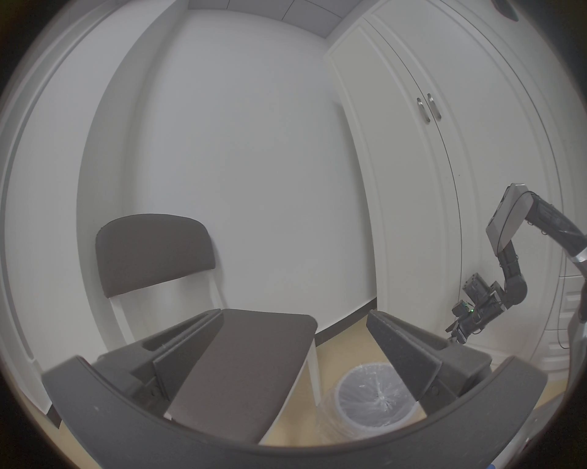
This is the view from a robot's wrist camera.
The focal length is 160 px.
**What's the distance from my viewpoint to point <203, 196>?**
Approximately 22.7 inches

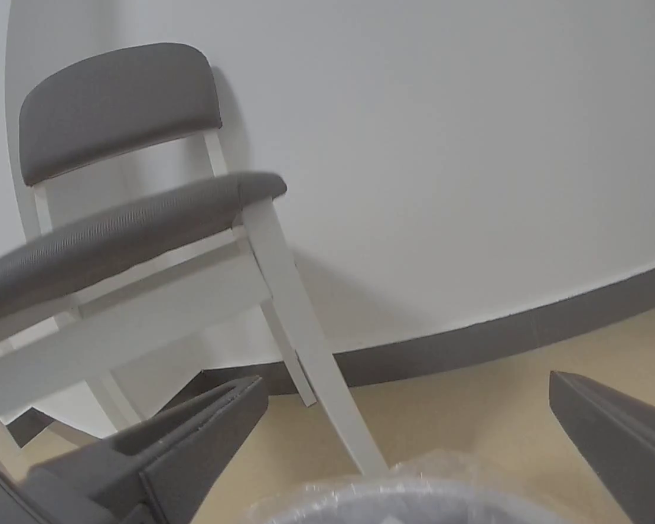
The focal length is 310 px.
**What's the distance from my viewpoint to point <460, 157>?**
Approximately 17.1 inches

